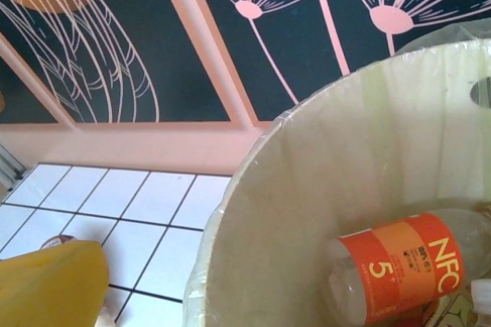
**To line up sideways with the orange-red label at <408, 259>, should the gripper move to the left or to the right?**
Right.

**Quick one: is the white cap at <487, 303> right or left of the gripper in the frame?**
Right.

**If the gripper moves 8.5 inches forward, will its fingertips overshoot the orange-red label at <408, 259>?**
Yes.

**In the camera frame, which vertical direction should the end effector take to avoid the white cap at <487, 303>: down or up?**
Up.

